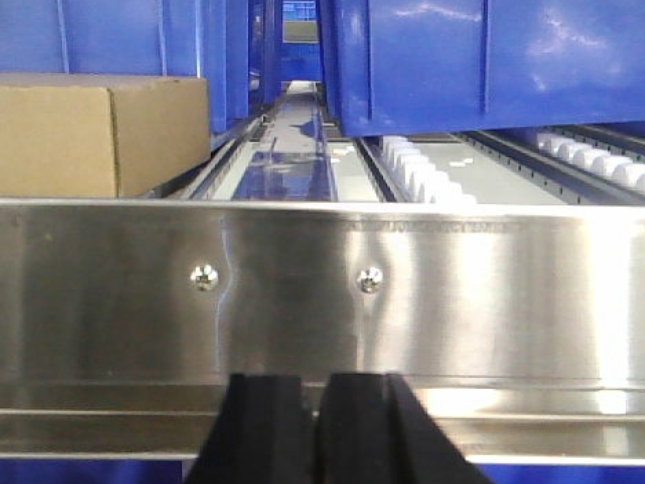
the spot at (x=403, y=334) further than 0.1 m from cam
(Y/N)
Y
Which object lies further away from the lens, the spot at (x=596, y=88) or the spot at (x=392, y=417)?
The spot at (x=596, y=88)
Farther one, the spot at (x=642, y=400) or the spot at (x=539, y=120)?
The spot at (x=539, y=120)
